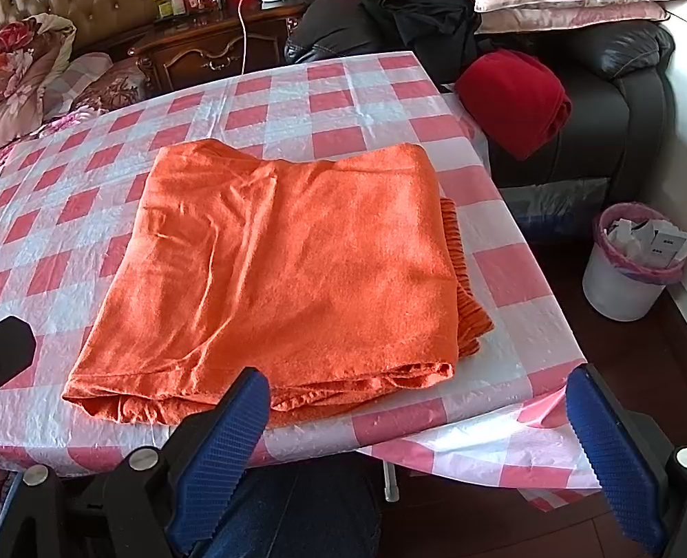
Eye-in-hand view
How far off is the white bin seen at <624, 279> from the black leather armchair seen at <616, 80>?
0.463 meters

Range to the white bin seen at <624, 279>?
0.795 meters

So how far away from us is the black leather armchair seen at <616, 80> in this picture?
0.739 meters

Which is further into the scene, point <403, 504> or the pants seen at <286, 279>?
Point <403, 504>

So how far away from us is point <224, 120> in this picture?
0.541 meters

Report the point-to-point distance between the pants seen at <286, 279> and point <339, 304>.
0.047 meters

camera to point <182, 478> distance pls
0.072 meters

